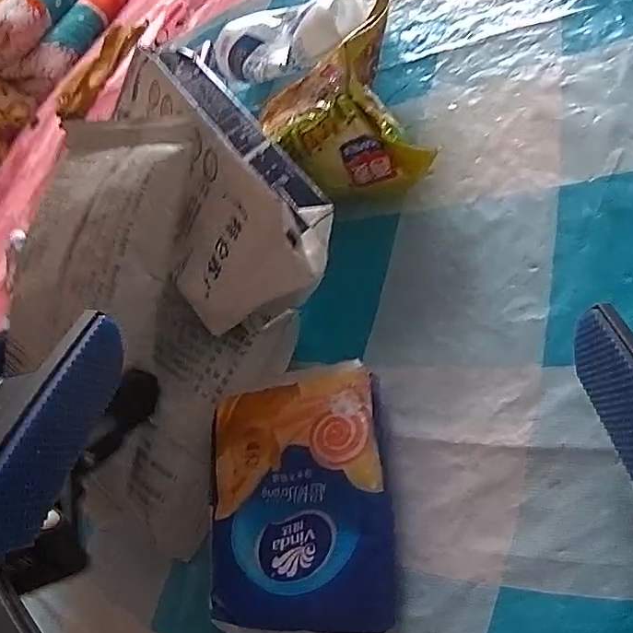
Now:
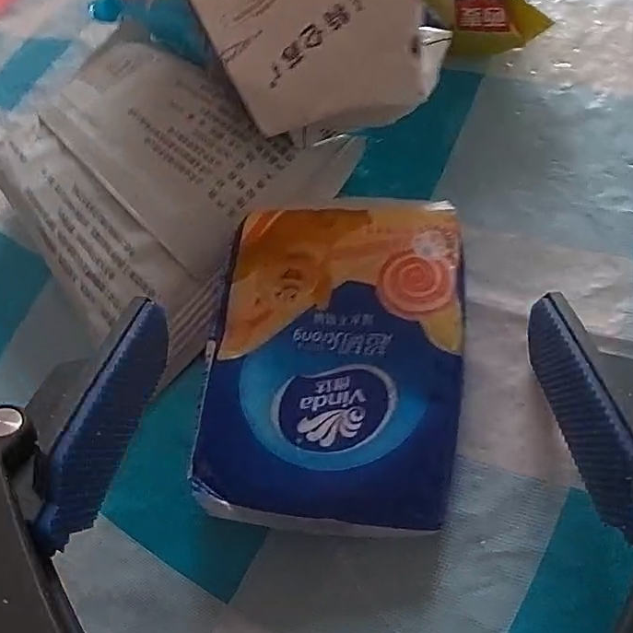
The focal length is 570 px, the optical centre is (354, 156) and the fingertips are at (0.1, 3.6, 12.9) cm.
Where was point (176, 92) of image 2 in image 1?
[161, 303]
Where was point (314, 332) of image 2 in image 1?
[275, 489]
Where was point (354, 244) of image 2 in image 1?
[289, 414]
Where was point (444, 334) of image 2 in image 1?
[363, 476]
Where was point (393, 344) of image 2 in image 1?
[328, 490]
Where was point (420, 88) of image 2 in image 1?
[310, 271]
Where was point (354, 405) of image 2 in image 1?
[308, 542]
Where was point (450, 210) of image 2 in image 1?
[360, 367]
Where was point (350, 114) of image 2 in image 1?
[269, 305]
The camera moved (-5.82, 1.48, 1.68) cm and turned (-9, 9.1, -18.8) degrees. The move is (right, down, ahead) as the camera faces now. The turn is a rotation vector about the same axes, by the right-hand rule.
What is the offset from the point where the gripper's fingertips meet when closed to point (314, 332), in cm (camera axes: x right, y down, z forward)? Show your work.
Match in image 1: (275, 489)
Lens distortion: too large to triangulate
Depth ≈ 12.1 cm
Right of the camera ≈ -0.9 cm
Down from the camera ≈ 3.9 cm
From the fingertips = (right, down, depth) − fingertips = (-0.9, 3.9, 12.1) − (0.1, 3.6, 12.9) = (-1.0, 0.3, -0.8) cm
Between the fingers? yes
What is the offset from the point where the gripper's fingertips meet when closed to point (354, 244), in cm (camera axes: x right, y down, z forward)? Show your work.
Match in image 1: (289, 414)
Lens distortion: large, but it has little effect on this depth
With the camera's turn undone = (289, 414) rotated by (9, -9.1, 18.8) degrees = (137, 274)
Parallax in x = 137 − 354 = -217 px
Pixels from centre = 137 − 354 = -217 px
Depth = (focal length × move right − pixels from centre × move ahead) ÷ parallax = (570 × (-5.82) − (-217) × 1.68) ÷ (-217) = (-3317.4 − (-364.56)) ÷ (-217) = -2952.84 ÷ (-217) = 13.6 cm
Right of the camera = (x − centre x) × depth ÷ focal length = (354 − 354) × 13.6 ÷ 570 = 0.0 cm
Down from the camera = (y − centre y) × depth ÷ focal length = (244 − 156) × 13.6 ÷ 570 = 2.1 cm
From the fingertips = (right, down, depth) − fingertips = (0.0, 2.1, 13.6) − (0.1, 3.6, 12.9) = (-0.1, -1.5, 0.7) cm
Between the fingers? maybe
